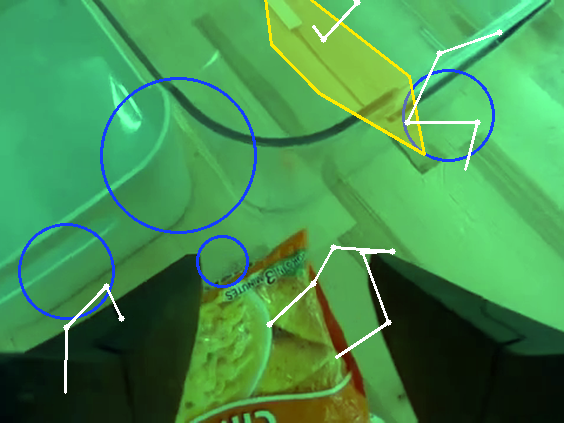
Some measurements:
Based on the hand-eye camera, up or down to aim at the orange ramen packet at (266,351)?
down
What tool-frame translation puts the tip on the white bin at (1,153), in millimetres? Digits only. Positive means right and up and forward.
(-154, 11, 115)
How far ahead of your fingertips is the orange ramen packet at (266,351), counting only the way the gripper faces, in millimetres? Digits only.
22
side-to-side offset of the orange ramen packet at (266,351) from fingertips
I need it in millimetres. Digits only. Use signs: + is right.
-7
